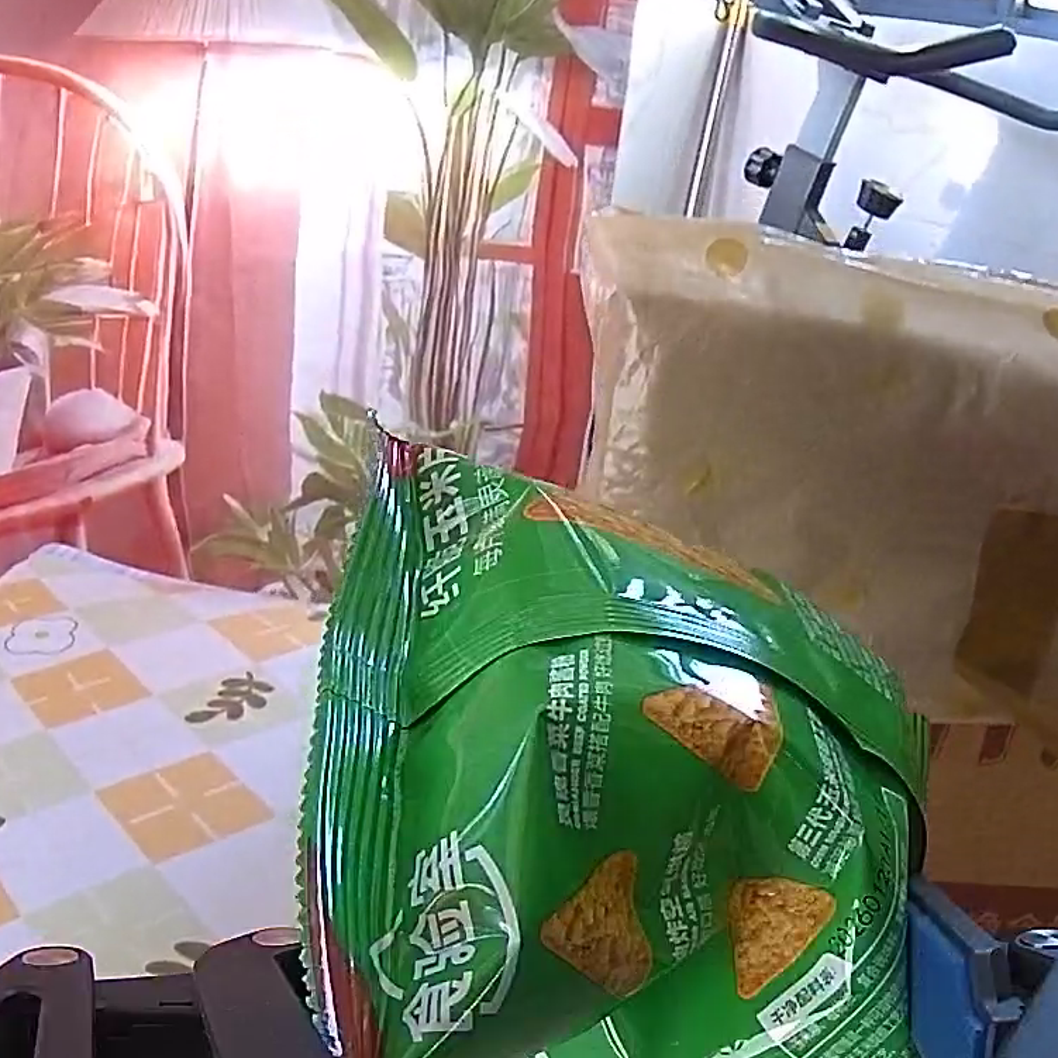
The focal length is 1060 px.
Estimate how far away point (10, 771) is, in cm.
37.2
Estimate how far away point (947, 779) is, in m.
0.318
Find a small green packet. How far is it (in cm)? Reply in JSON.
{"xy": [599, 758], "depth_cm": 11.1}
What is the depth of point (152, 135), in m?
0.700
